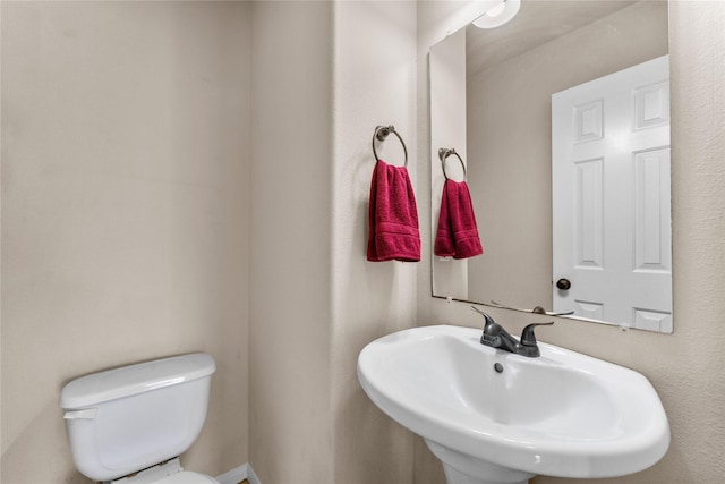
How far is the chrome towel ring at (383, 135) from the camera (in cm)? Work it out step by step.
Opposite edges: (376, 126), (406, 167)
Real size ≈ 17.3 cm
Apparent size = √((406 - 376)² + (167 - 126)²) = 51 px
Focal length ≈ 320 px
Depth = focal length · real size / apparent size = 320 · 17.3 / 51 = 108.5 cm
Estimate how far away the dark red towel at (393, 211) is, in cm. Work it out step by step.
Opposite edges: (381, 160), (379, 261)
Real size ≈ 32.5 cm
Apparent size = √((381 - 379)² + (261 - 160)²) = 101 px
Depth = focal length · real size / apparent size = 320 · 32.5 / 101 = 103.0 cm
